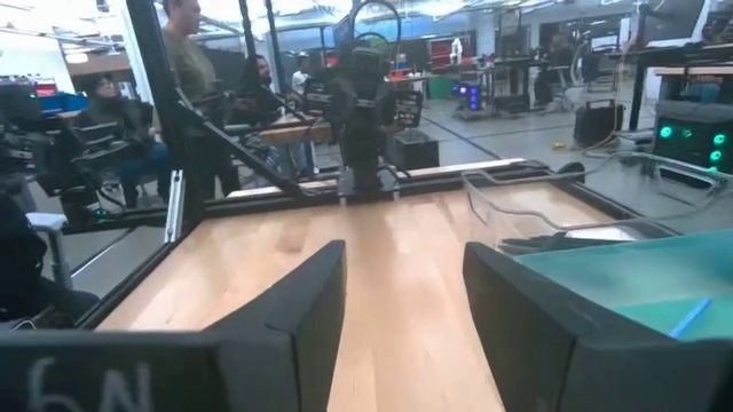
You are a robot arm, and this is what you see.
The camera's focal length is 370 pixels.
Depth reading at the spot at pixel 160,248? Use a full sentence.
=> The estimated depth of the spot at pixel 160,248 from the camera is 64 cm.
Give the 3D distance separating the spot at pixel 451,136 and the spot at pixel 675,306. Use a full sentence.
=> In the real scene, the spot at pixel 451,136 and the spot at pixel 675,306 are separated by 395 cm, point to point.
Check whether the spot at pixel 675,306 lies at a greater depth than the spot at pixel 451,136. Write 1 for yes and 0 for no.
=> 0
Tell me by how much the spot at pixel 660,119 is farther from the camera than the spot at pixel 448,260. Use a full sentence.
=> Behind the spot at pixel 448,260, at a greater camera distance, sits the spot at pixel 660,119, by 285 cm.
Now find how far the spot at pixel 509,355 is from the spot at pixel 448,260. Use a full sentence.
=> A string stretched from the spot at pixel 448,260 to the spot at pixel 509,355 would measure 43 cm.
